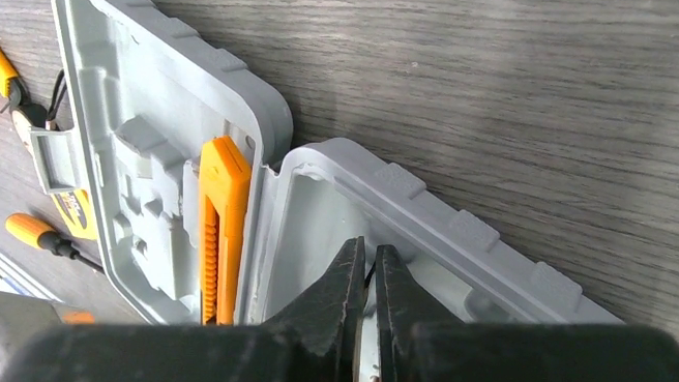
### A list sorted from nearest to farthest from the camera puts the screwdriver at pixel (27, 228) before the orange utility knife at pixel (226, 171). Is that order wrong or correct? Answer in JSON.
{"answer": "wrong"}

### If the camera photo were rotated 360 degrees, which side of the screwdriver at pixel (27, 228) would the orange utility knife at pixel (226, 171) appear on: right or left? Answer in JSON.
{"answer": "right"}

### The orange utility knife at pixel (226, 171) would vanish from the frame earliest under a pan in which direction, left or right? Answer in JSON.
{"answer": "right"}

